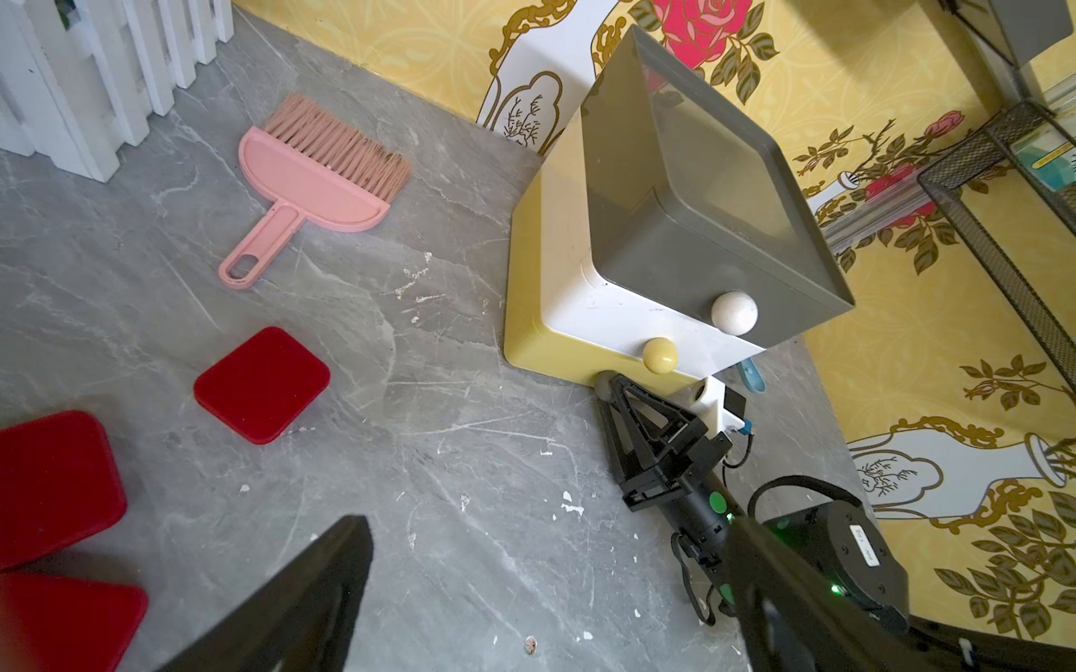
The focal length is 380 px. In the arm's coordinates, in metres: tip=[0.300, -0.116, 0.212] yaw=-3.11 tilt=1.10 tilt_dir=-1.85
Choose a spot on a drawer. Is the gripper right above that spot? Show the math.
Drawer: pixel (698, 232)
Spot straight below the gripper: (381, 558)
Gap right in the picture ≈ 0.104 m
Gap up in the picture ≈ 0.148 m
Picture right, in the arm's axes = (cos(yaw), sin(yaw)) = (cos(-3.11), sin(-3.11)) = (-1.000, -0.032)
Picture up, in the arm's axes = (-sin(yaw), cos(yaw)) = (0.032, -1.000)
Move = gap right × picture right + gap up × picture up = 0.104 × (-1.000, -0.032) + 0.148 × (0.032, -1.000) = (-0.099, -0.151) m
New position = tip + move = (0.300, -0.116) + (-0.099, -0.151) = (0.201, -0.267) m
Distance to move = √((-0.099)² + (-0.151)²) = 0.181 m
Lined up (within 0.02 m)? 0.181 ≥ 0.02, so no
